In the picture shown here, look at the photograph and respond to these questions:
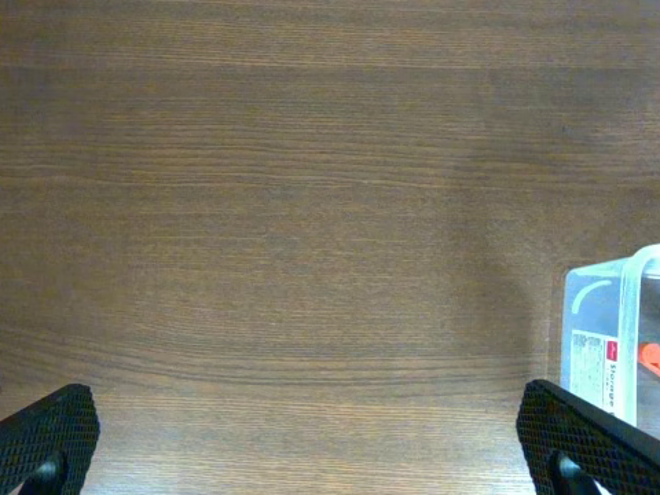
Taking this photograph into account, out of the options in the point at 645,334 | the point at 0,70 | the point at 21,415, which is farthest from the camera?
the point at 0,70

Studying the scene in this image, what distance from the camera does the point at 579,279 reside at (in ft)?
1.21

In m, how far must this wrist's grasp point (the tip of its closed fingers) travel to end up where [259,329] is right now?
0.28

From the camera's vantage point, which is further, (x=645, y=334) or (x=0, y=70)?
(x=0, y=70)

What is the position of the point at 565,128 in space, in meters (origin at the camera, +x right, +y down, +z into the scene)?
(0.197, -0.100, 0.381)

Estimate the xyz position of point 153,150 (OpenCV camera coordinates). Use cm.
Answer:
(-15.4, -8.4, 38.2)

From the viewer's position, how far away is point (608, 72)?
385 mm

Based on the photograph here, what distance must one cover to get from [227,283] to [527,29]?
1.105 ft

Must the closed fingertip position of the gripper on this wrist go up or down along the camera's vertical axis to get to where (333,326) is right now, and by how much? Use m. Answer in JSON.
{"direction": "down", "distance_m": 0.031}

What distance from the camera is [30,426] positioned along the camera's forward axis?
7.2 cm

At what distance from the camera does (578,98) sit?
38.3 centimetres

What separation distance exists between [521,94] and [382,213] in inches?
6.18

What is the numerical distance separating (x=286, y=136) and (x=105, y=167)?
0.16 metres

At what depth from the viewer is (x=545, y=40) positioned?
0.39 m

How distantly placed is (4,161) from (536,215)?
462mm

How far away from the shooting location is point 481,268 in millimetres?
370

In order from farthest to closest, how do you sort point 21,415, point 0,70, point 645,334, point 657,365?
point 0,70 → point 645,334 → point 657,365 → point 21,415

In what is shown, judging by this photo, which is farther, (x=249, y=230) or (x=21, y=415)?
(x=249, y=230)

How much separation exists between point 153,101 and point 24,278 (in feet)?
0.62

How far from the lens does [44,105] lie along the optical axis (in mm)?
387

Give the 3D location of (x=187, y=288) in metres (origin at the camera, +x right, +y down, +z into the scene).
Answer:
(-0.120, 0.034, 0.370)

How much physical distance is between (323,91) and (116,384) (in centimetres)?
30.3

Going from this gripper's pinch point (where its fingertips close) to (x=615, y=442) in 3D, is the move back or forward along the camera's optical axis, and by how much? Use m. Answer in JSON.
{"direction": "back", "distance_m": 0.026}

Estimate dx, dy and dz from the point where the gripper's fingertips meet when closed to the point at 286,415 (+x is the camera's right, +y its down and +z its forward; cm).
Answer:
(-3.0, 10.2, 26.4)

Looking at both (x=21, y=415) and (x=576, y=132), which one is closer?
(x=21, y=415)

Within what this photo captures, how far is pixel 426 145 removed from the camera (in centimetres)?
38.0

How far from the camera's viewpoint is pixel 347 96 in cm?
38.5
